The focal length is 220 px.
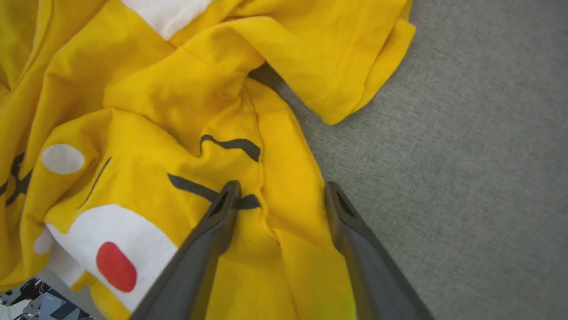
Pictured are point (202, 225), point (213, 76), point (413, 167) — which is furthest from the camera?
point (413, 167)

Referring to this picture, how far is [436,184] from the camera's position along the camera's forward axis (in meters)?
0.12

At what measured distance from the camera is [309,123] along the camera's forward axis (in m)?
0.13

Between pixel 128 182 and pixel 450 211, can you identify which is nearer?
pixel 128 182

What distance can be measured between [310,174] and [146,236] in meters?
0.08

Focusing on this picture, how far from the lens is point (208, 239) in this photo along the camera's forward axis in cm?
7.4

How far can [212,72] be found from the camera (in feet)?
0.32

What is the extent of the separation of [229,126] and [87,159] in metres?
0.08

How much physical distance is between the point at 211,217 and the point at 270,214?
0.03 m

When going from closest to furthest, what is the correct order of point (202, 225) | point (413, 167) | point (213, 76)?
point (202, 225), point (213, 76), point (413, 167)

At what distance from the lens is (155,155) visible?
0.312 feet

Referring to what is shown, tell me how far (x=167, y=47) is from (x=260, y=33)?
0.05 metres

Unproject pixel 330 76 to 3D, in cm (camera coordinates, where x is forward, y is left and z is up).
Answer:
(10.5, -2.4, 4.0)

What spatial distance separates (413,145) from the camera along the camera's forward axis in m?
0.12

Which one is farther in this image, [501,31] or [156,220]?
[501,31]

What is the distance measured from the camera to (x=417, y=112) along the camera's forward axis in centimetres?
12.5

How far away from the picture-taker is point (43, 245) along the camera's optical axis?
0.12 meters

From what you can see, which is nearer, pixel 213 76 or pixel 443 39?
pixel 213 76

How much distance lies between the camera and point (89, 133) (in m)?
0.12

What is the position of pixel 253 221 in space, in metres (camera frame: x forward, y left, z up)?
(0.095, 0.012, -0.027)

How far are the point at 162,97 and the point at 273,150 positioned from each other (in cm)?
5.9

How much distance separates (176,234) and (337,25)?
125 mm

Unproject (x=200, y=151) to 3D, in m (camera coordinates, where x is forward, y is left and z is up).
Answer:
(0.105, 0.039, 0.003)
